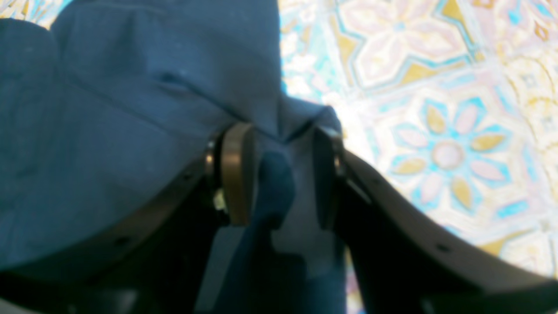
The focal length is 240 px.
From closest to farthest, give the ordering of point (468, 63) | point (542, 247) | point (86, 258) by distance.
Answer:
point (86, 258) → point (542, 247) → point (468, 63)

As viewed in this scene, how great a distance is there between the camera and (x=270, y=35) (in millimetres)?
159

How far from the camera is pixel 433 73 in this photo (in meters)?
0.15

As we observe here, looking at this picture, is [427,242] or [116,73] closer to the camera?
[427,242]

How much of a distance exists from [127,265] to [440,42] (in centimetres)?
19.2

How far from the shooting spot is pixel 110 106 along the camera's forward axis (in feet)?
0.48

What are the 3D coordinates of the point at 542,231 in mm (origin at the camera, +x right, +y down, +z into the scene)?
(136, 39, 121)

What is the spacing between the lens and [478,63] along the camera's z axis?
0.14 meters

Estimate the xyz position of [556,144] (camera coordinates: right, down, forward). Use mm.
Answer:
(152, -7, 128)

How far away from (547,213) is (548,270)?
2.8cm

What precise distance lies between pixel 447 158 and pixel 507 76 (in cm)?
6.2

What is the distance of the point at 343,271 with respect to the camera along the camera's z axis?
4.66 inches

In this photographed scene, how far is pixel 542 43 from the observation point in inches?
5.49

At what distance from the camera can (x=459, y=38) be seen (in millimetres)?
148

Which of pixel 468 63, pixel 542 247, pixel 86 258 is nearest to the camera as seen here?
pixel 86 258

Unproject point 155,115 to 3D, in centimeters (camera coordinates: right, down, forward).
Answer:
(-7.4, -2.5, 14.3)

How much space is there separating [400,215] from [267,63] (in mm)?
119

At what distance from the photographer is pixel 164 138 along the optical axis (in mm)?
140

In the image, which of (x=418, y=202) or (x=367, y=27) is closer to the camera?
(x=418, y=202)

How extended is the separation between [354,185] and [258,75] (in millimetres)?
96

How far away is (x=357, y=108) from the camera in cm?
14.9

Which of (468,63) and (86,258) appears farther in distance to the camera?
(468,63)

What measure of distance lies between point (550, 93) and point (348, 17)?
0.413 feet
